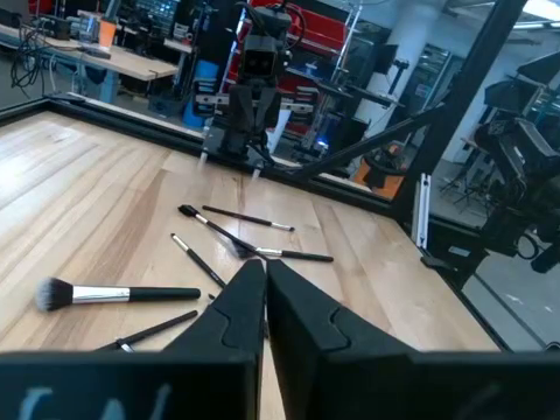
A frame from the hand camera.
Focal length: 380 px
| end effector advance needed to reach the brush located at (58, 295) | 0.16 metres. |
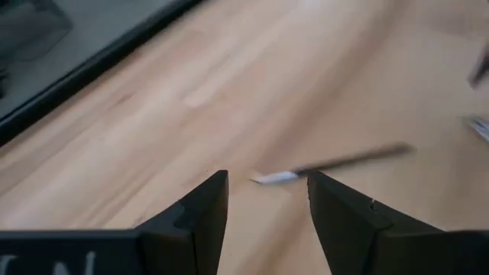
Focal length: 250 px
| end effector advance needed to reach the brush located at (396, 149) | 0.11 metres. |
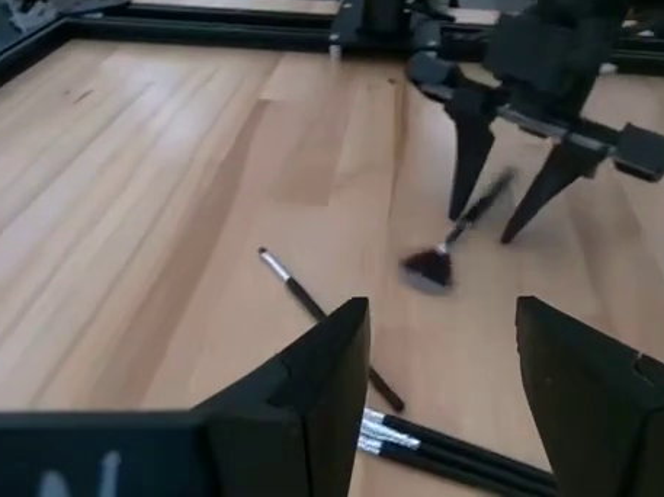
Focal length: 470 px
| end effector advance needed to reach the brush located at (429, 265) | 0.18 metres. |
